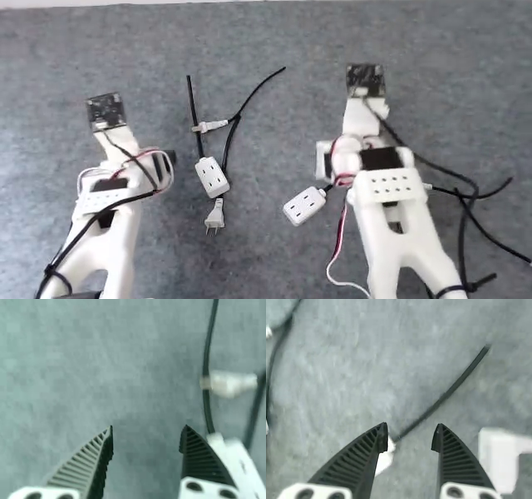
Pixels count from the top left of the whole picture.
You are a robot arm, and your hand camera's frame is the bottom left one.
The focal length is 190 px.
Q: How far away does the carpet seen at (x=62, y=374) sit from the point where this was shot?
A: 0.159 m
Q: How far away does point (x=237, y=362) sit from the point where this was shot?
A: 0.179 m
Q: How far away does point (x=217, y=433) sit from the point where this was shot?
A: 0.159 m
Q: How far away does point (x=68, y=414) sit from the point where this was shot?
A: 0.151 m
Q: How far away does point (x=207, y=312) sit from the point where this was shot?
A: 0.191 m
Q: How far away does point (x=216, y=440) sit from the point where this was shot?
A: 0.147 m
